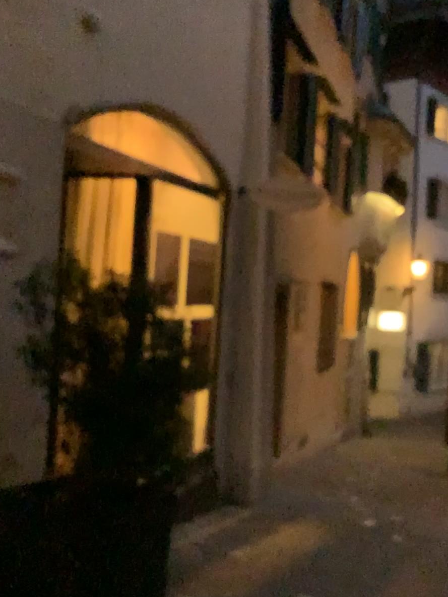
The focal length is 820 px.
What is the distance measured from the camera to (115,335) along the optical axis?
3.58 meters

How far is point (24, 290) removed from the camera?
12.5 feet

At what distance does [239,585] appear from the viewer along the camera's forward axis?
14.5 feet

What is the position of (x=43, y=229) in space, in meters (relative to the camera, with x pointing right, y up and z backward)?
(-0.88, 0.33, -4.03)

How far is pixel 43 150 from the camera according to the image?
3.99 m

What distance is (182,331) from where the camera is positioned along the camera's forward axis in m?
3.90

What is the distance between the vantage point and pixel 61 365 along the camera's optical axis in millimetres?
3622

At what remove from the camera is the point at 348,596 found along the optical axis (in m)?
4.45

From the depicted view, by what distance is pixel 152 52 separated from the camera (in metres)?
4.86

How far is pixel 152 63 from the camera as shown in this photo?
4.87 metres
